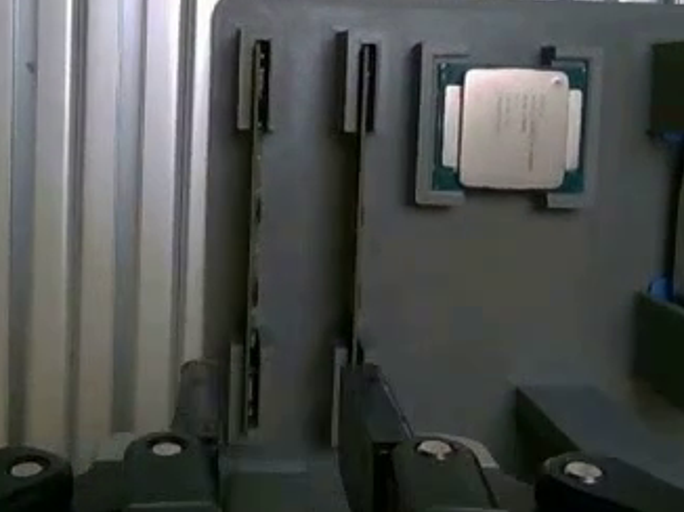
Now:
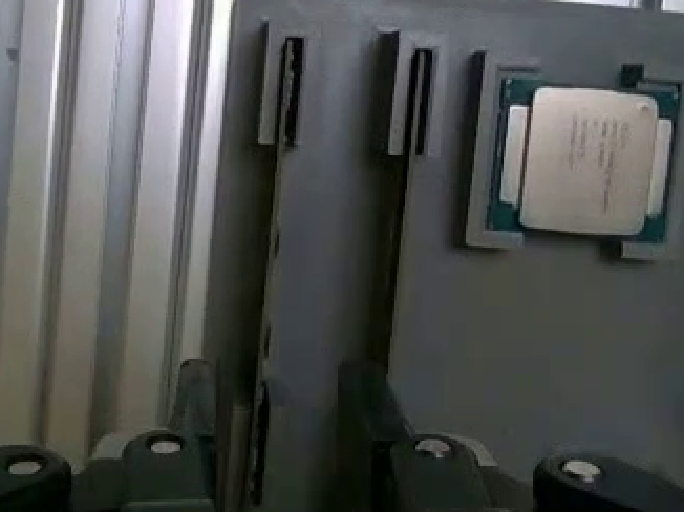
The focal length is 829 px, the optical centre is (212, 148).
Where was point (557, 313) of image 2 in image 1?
[499, 258]
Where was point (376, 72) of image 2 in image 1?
[333, 65]
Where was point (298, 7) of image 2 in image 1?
[267, 14]
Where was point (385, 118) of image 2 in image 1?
[341, 103]
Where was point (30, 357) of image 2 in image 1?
[60, 321]
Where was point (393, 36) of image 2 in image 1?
[344, 34]
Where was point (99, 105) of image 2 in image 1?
[106, 106]
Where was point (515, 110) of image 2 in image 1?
[450, 89]
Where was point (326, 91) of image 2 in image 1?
[293, 83]
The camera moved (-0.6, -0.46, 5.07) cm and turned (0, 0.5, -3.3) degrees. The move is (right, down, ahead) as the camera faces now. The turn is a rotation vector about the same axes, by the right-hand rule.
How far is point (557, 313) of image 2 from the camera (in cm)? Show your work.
In image 1: (499, 258)
Lens distortion: small
Corrected for the turn = (499, 258) rotated by (0, -0.5, 3.3) degrees = (484, 274)
Shift in x = 484 - 557 = -73 px
Pixels from centre = 484 - 212 = 272 px
Depth = (focal length * move right - pixels from centre * move ahead) / shift = (829 * (-0.6) - 272 * 5.07) / (-73) = (-497.4 - 1379.04) / (-73) = -1876.44 / (-73) = 25.7 cm
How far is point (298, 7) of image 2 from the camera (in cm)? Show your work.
In image 1: (267, 14)
Lens distortion: small
Corrected for the turn = (267, 14) rotated by (0, -0.5, 3.3) degrees = (267, 17)
Shift in x = 267 - 298 = -31 px
Pixels from centre = 267 - 212 = 55 px
Depth = (focal length * move right - pixels from centre * move ahead) / shift = (829 * (-0.6) - 55 * 5.07) / (-31) = (-497.4 - 278.85) / (-31) = -776.25 / (-31) = 25.0 cm
